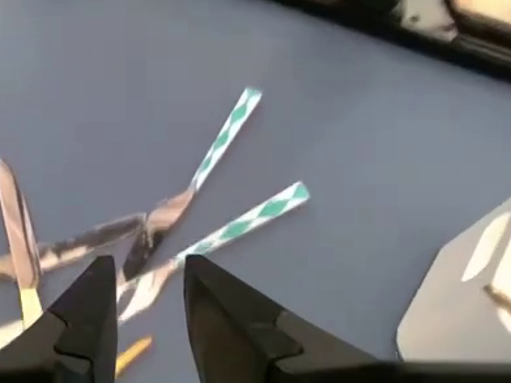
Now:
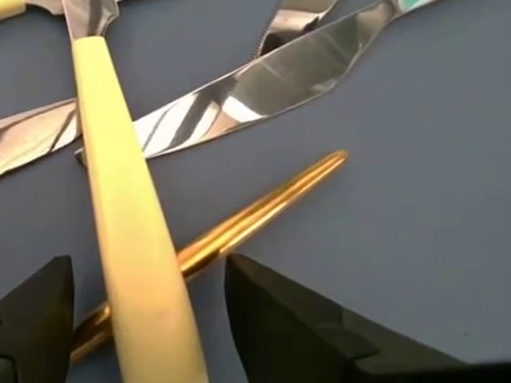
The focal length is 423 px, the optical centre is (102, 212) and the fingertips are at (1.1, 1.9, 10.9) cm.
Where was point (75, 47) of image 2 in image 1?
[21, 294]
